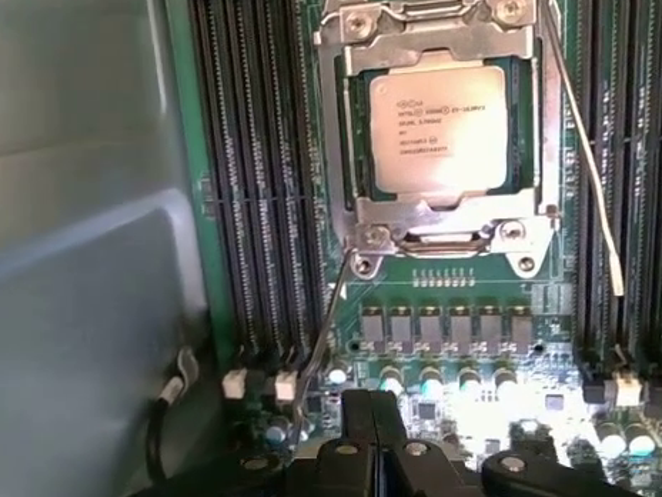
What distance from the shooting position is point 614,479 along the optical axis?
0.685 feet

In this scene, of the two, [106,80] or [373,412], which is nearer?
[373,412]

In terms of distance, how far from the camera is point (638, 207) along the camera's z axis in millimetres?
180

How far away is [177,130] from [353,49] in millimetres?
70

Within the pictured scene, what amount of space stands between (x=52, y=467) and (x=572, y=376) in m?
0.17

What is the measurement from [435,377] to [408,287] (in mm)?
35

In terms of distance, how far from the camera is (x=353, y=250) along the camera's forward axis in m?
0.20

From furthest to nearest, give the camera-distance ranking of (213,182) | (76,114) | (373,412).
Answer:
(213,182), (76,114), (373,412)

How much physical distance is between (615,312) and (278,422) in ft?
0.44

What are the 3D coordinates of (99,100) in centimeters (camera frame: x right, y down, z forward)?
(-6.7, -4.3, 16.1)

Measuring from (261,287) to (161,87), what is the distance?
0.266 feet

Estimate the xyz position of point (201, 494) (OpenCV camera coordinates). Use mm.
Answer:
(-21, 40, 91)

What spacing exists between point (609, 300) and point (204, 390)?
0.15 m

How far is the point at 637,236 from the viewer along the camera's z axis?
0.18 meters

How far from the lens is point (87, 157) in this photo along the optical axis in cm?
15.6

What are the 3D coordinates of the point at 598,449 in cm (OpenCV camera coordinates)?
(9.8, 7.3, 20.6)

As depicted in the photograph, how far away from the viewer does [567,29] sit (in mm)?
170

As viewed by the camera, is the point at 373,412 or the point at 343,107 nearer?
the point at 373,412

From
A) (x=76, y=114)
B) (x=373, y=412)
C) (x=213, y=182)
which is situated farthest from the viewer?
(x=213, y=182)

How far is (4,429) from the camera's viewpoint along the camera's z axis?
0.13 metres

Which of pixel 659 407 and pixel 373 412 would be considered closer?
pixel 373 412

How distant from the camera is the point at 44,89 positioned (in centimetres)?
13.9

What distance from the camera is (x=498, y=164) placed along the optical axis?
0.18m
